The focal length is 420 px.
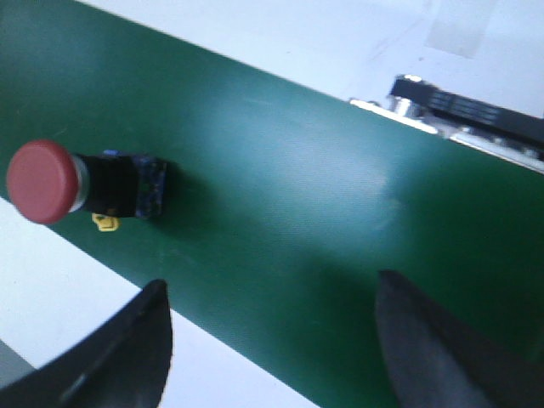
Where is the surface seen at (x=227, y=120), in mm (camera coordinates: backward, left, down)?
(-234, 23, -41)

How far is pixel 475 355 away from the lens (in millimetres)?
74

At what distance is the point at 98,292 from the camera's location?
13.90 inches

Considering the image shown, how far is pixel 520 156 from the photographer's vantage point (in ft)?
0.61

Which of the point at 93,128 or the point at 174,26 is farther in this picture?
the point at 174,26

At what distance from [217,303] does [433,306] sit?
0.531ft

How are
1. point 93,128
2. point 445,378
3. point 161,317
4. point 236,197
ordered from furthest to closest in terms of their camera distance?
1. point 93,128
2. point 236,197
3. point 161,317
4. point 445,378

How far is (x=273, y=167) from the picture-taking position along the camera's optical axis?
225 mm

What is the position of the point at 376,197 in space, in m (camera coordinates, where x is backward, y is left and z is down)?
(-0.207, -0.053, 0.002)

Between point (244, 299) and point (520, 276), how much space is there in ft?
0.44

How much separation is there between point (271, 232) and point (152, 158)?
3.00 inches

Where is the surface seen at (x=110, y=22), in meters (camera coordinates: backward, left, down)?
(-0.261, 0.098, -0.106)

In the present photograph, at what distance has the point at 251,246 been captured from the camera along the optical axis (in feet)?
0.75

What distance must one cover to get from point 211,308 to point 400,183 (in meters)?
0.12

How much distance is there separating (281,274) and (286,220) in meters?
0.03

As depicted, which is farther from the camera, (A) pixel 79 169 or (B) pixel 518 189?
(B) pixel 518 189

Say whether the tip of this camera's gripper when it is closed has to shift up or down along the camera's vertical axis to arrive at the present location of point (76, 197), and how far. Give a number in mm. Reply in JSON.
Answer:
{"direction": "up", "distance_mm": 31}

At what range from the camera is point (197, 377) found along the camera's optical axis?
32.0 centimetres

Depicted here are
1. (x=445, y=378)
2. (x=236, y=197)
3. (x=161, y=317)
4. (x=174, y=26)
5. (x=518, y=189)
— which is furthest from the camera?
(x=174, y=26)

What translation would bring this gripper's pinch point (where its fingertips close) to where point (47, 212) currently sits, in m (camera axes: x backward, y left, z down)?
(-0.034, 0.082, -0.026)

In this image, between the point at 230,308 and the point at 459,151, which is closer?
the point at 459,151

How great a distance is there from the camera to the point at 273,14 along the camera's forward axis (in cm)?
30.1

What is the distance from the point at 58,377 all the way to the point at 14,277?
37.5 centimetres

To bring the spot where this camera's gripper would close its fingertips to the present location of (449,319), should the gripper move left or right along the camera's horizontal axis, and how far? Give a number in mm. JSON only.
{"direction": "right", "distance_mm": 34}

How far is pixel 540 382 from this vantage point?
6.5 cm

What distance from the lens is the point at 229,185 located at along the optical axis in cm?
23.4

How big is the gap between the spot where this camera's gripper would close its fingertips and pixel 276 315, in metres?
0.11
